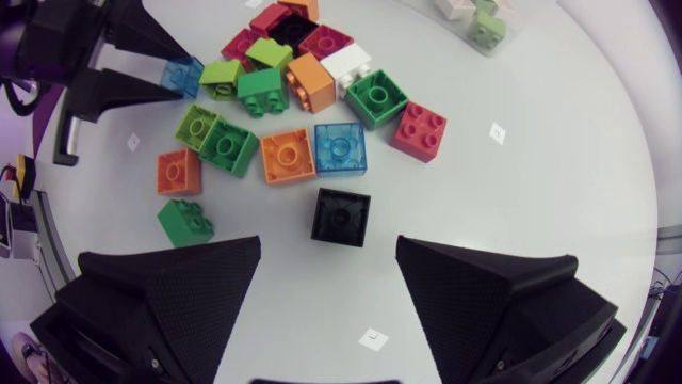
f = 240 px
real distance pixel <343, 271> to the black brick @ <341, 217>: 0.042 metres
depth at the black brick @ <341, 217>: 0.147 metres
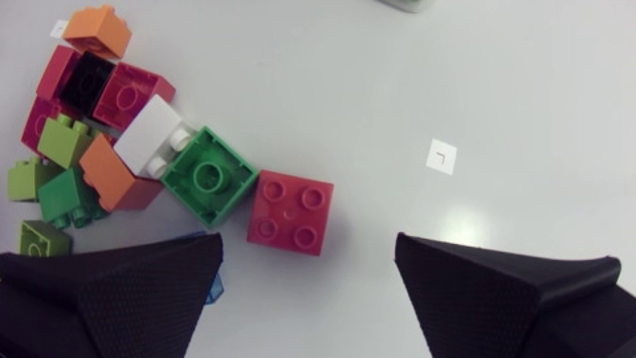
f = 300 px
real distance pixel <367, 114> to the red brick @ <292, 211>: 0.063 metres
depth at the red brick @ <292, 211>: 0.123 metres
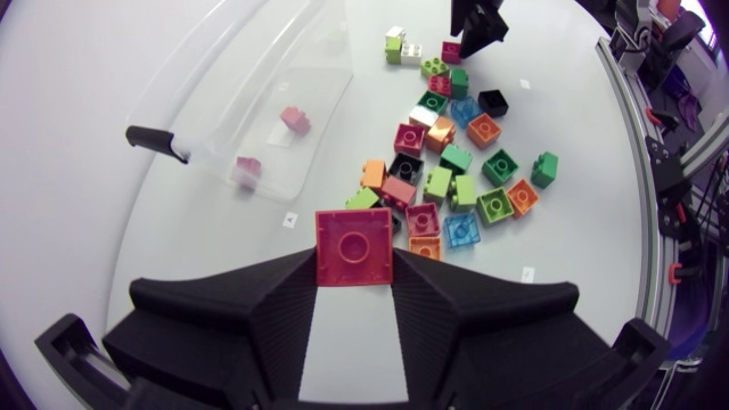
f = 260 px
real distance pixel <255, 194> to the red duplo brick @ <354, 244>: 0.260 metres
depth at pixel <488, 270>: 0.236 metres
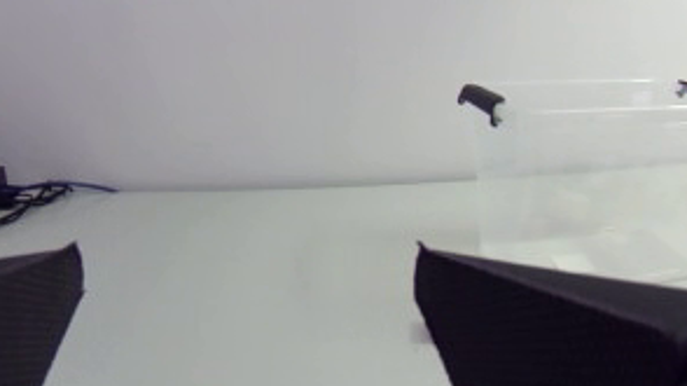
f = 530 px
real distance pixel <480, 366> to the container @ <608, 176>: 0.390 metres
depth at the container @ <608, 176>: 0.415 metres
